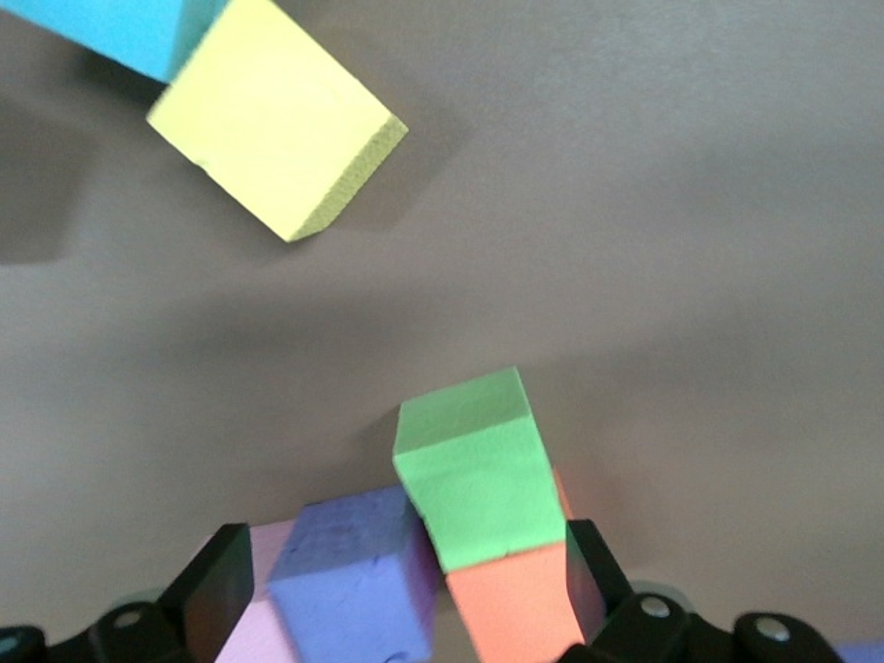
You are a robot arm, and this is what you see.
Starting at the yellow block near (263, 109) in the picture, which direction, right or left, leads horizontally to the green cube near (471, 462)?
Right.
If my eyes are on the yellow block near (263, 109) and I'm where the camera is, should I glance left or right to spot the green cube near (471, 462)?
Right.
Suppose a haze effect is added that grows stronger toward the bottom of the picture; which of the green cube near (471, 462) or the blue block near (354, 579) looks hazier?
The blue block.
